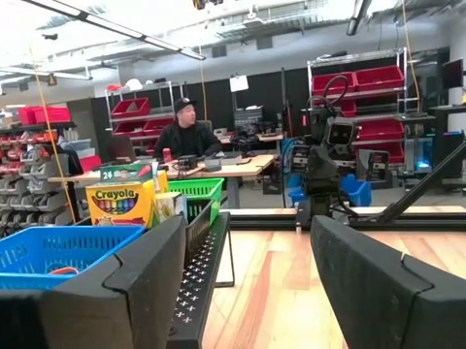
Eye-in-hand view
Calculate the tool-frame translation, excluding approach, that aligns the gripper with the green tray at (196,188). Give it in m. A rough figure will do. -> 0.06 meters to the left / 0.15 meters down
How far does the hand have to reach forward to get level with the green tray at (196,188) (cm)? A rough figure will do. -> 42 centimeters
